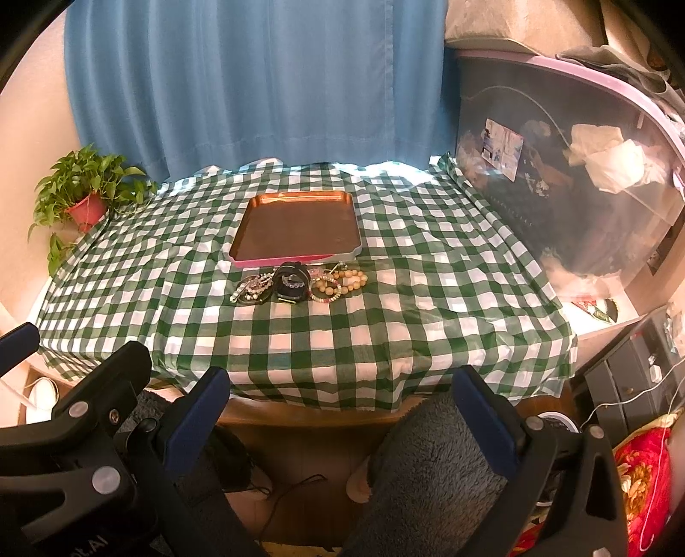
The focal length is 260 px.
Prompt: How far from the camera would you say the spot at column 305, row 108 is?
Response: About 591 millimetres

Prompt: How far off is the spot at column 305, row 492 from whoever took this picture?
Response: About 600 millimetres

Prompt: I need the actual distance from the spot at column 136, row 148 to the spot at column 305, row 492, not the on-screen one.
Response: About 1209 millimetres

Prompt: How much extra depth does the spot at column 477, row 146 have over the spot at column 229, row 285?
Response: About 132 millimetres

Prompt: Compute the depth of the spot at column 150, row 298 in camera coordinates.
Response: About 410 millimetres

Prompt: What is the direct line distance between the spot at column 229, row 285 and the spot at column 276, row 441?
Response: About 550 millimetres

